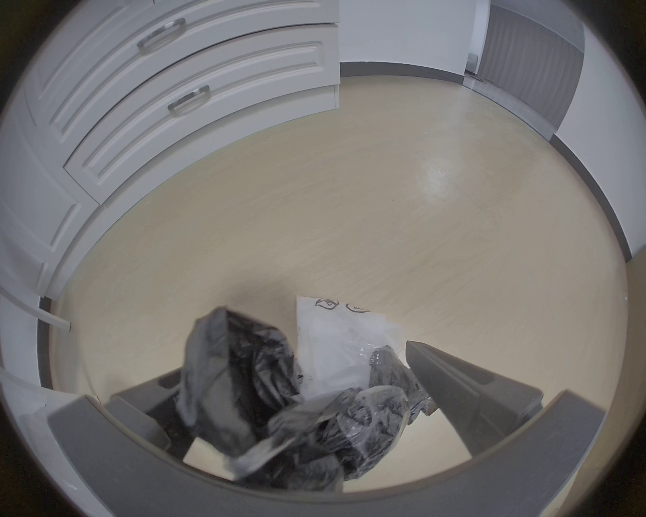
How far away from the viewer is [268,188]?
0.296 meters

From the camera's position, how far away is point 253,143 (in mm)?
388

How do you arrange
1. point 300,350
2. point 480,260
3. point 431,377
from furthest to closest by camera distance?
point 480,260, point 300,350, point 431,377

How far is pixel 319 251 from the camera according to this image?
23.0 centimetres

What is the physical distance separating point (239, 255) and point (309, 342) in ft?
0.506

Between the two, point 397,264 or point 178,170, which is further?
point 178,170

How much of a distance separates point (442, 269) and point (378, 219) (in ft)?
0.370

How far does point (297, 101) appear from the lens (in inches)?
15.17

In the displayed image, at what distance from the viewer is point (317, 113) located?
1.458ft

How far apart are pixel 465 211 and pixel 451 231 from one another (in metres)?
0.065

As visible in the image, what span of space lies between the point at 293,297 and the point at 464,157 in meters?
0.494

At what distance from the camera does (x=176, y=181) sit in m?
0.365

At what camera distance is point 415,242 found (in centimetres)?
22.5

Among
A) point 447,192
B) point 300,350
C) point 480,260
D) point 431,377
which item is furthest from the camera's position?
point 447,192

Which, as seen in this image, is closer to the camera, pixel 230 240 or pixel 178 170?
pixel 230 240

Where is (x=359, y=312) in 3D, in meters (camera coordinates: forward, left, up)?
(0.188, -0.041, -0.060)

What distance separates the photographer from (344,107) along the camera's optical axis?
458 millimetres

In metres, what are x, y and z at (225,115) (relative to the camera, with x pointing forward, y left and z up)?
(0.328, 0.249, 0.363)

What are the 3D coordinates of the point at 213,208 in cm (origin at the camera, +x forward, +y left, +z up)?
(29.0, 20.7, 9.6)

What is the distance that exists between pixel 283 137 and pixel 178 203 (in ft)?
0.988

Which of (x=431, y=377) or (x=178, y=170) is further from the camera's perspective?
(x=178, y=170)

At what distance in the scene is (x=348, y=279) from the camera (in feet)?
0.688

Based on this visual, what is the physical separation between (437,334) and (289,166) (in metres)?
0.368
